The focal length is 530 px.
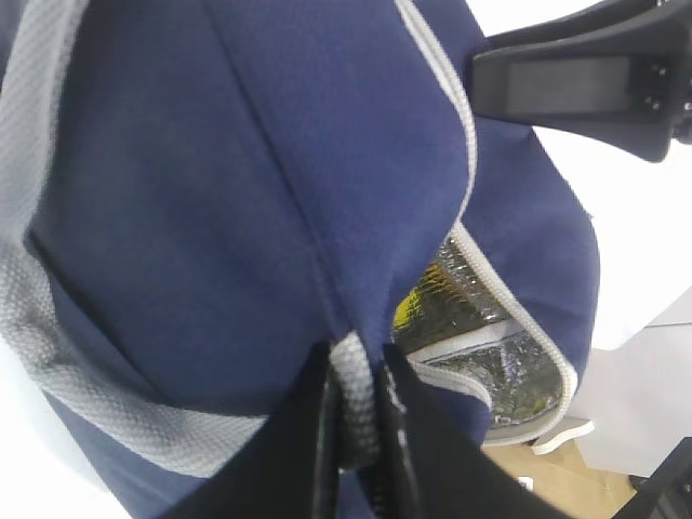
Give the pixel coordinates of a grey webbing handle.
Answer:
(65, 356)

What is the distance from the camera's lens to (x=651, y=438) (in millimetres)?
1206

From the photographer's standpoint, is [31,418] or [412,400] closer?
[412,400]

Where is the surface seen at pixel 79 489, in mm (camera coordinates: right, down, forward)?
(-142, 132, 286)

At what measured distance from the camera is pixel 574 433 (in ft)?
4.214

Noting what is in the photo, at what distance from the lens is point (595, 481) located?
1339mm

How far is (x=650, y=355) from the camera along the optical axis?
3.648 ft

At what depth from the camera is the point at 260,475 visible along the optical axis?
7.0 centimetres

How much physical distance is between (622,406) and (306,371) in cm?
133.6

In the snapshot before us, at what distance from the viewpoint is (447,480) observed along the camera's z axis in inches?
2.70

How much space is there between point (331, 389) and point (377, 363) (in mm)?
12

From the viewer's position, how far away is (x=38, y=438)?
0.281 m

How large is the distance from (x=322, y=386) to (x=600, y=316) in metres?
0.531

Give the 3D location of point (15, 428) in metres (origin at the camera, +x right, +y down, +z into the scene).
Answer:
(-0.171, 0.096, 0.277)

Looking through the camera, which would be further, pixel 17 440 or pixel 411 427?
pixel 17 440

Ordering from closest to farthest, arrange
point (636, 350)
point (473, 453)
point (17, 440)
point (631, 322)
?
point (473, 453), point (17, 440), point (631, 322), point (636, 350)

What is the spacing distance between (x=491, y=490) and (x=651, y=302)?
0.628 m

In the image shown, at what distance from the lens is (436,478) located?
0.227 feet
